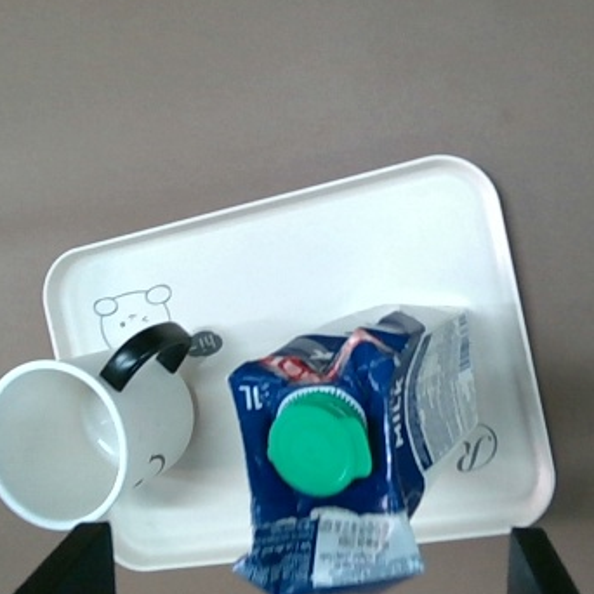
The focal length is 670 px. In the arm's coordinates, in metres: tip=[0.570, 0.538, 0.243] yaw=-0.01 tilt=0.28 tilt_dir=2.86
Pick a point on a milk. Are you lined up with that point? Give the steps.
Milk: pixel (330, 455)
Spot straight below the gripper: (367, 485)
Error right in the image ≈ -0.010 m
Error up in the image ≈ 0.010 m
Image right, in the arm's axes = (cos(yaw), sin(yaw)) = (cos(-0.01), sin(-0.01)) = (1.000, -0.010)
Image up, in the arm's axes = (-sin(yaw), cos(yaw)) = (0.010, 1.000)
Move = error right × image right + error up × image up = -0.010 × (1.000, -0.010) + 0.010 × (0.010, 1.000) = (-0.010, 0.010) m
Target = tip + move = (0.570, 0.538) + (-0.010, 0.010) = (0.560, 0.548) m
Distance to move = √((-0.010)² + 0.010²) = 0.014 m
Lined up (within 0.02 m)? 0.014 < 0.02, so yes
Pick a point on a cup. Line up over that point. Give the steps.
Cup: pixel (72, 445)
Spot straight below the gripper: (367, 485)
Error right in the image ≈ -0.236 m
Error up in the image ≈ -0.040 m, ignoring height (the point only appears above the landing spot because of the viewpoint)
Image right, in the arm's axes = (cos(yaw), sin(yaw)) = (cos(-0.01), sin(-0.01)) = (1.000, -0.010)
Image up, in the arm's axes = (-sin(yaw), cos(yaw)) = (0.010, 1.000)
Move = error right × image right + error up × image up = -0.236 × (1.000, -0.010) + (-0.040) × (0.010, 1.000) = (-0.236, -0.038) m
Target = tip + move = (0.570, 0.538) + (-0.236, -0.038) = (0.334, 0.500) m
Distance to move = √((-0.236)² + (-0.038)²) = 0.239 m
Lined up to begin with (within 0.02 m)? 0.239 ≥ 0.02, so no
